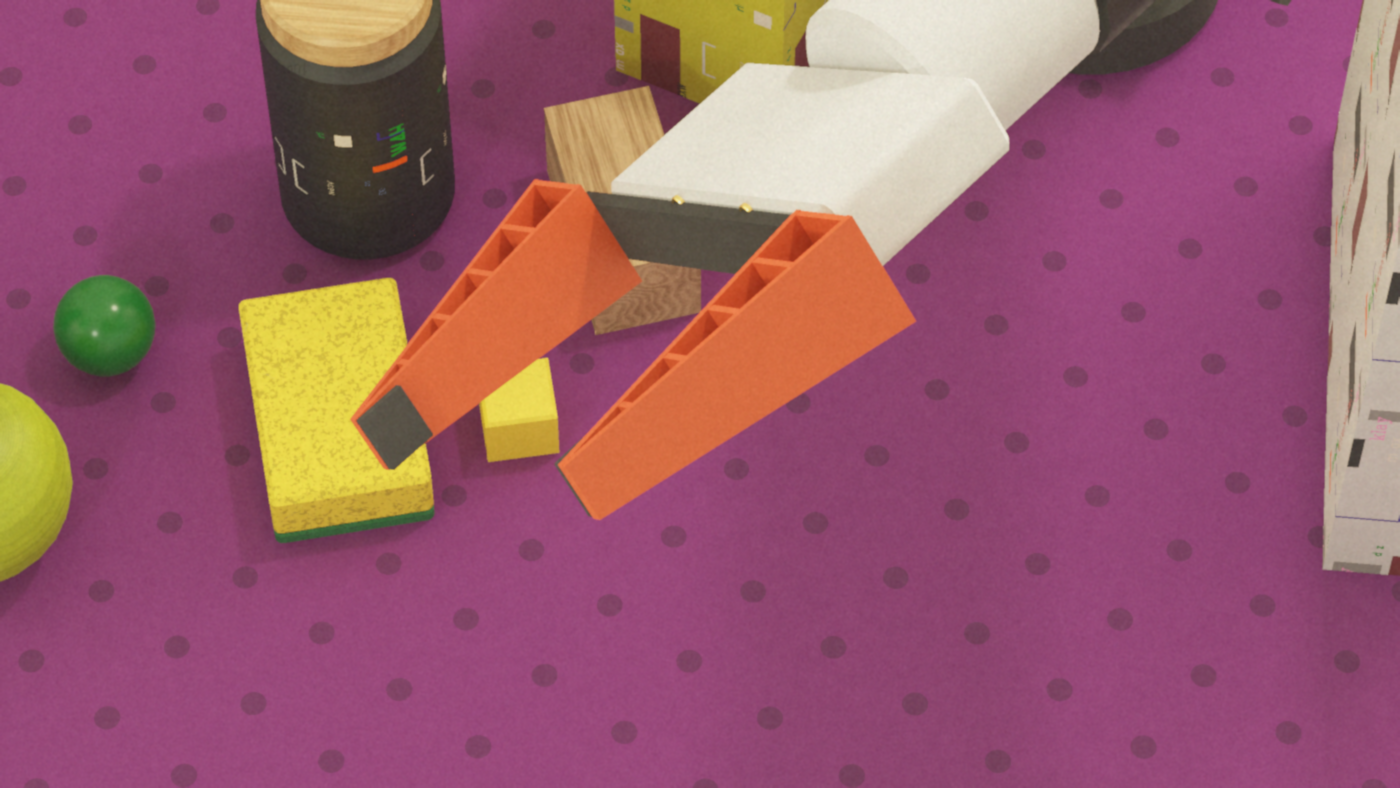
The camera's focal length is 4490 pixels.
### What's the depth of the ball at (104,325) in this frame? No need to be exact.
1.6 metres

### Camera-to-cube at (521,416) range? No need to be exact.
1.6 metres

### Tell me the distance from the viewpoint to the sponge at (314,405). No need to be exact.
1.6 metres

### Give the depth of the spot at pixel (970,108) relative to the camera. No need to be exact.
1.2 metres

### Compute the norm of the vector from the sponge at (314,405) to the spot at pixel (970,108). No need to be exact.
0.5 metres

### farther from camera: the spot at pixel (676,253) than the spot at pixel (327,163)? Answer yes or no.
no

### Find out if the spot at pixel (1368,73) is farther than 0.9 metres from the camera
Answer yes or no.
yes

